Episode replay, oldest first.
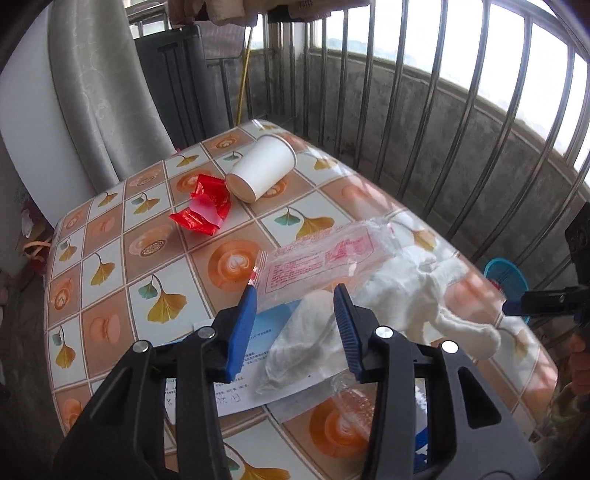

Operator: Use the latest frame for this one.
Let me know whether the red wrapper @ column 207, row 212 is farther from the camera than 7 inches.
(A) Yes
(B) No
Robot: A
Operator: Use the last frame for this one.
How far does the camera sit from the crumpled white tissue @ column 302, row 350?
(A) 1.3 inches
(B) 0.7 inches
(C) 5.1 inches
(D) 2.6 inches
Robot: C
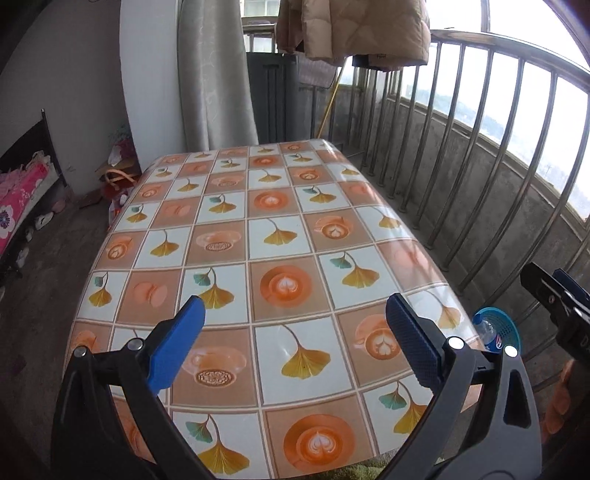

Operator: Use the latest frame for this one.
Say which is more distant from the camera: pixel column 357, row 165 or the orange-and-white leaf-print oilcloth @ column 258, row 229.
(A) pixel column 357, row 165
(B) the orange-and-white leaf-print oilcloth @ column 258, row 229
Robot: A
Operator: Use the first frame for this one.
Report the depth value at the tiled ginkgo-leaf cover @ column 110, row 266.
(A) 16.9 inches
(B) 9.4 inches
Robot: B
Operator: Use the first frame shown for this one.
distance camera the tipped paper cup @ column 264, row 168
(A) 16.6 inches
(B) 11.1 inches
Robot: B
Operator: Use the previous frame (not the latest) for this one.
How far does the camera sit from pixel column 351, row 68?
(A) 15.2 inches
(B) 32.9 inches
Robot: B
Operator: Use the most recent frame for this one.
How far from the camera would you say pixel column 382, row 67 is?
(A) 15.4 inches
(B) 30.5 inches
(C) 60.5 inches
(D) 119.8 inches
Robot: B
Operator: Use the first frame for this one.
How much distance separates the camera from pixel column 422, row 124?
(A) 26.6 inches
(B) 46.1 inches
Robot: A
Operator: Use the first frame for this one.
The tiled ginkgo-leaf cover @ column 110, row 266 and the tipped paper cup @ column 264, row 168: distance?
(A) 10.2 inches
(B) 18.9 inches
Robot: A
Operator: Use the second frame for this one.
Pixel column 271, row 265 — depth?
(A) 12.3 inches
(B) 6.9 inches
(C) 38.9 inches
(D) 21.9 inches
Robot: A
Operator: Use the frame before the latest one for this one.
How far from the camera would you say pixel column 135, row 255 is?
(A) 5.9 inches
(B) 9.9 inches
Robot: B
